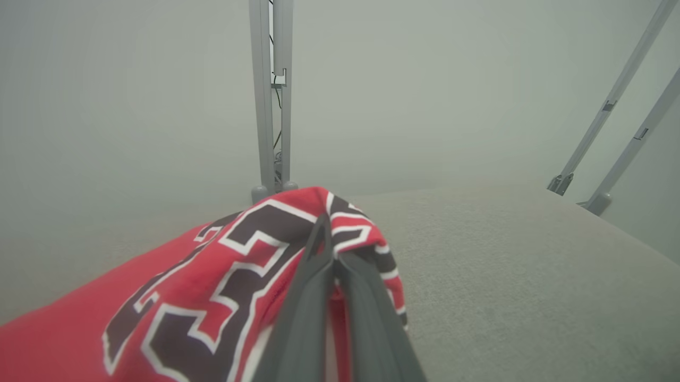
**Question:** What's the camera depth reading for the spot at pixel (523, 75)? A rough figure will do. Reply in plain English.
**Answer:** Roughly 657 mm.

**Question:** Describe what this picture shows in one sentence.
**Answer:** A gripper's dark jaws are closed on a red cloth with black and white markings, above a plain grey surface with metal posts behind it in a pale haze.

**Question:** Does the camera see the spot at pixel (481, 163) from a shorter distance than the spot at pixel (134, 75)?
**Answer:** Nope.

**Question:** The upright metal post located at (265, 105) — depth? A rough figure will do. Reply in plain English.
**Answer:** It's about 535 mm away.

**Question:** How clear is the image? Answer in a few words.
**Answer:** Hazy and low in contrast

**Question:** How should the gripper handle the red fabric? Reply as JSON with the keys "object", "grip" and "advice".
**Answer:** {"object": "red fabric", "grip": "pinch a gathered fold between the jaws", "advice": "Lift it slowly and let the loose cloth hang free so that it doesn't snag or slip."}

